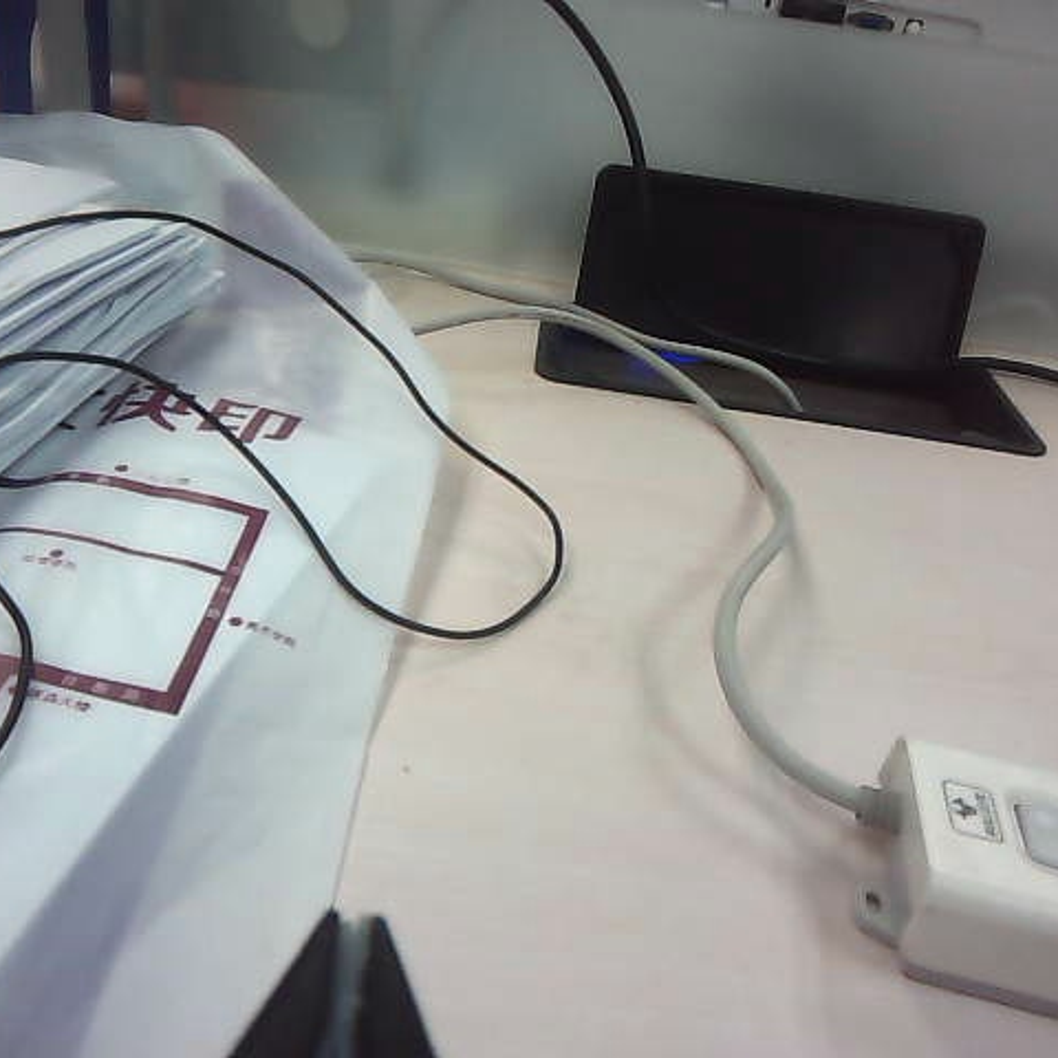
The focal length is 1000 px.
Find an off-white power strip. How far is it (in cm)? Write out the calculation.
Pixel: (1001, 902)
Opposite edges: (988, 996), (1038, 772)
Apparent size = √((1038 − 988)² + (996 − 772)²) = 230 px
Real size ≈ 5.8 cm
Depth = focal length × real size ÷ apparent size = 1000 × 5.8 ÷ 230 = 25.2 cm
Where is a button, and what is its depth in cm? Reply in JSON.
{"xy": [1052, 836], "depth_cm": 24.7}
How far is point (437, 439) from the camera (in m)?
0.40
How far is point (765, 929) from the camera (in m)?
0.26
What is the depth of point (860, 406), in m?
0.53
